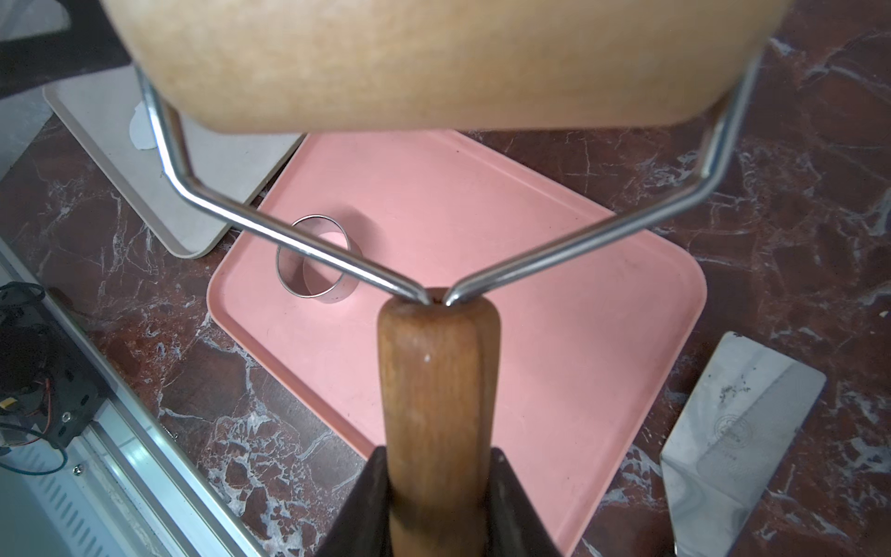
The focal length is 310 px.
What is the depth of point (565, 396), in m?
0.25
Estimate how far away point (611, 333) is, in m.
0.25
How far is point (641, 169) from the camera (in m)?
0.28
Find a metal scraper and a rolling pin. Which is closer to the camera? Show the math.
Metal scraper: at (739, 423), depth ≈ 22.2 cm
Rolling pin: at (435, 63), depth ≈ 4.3 cm
Depths: 4.3 < 22.2
Closer to the camera: rolling pin
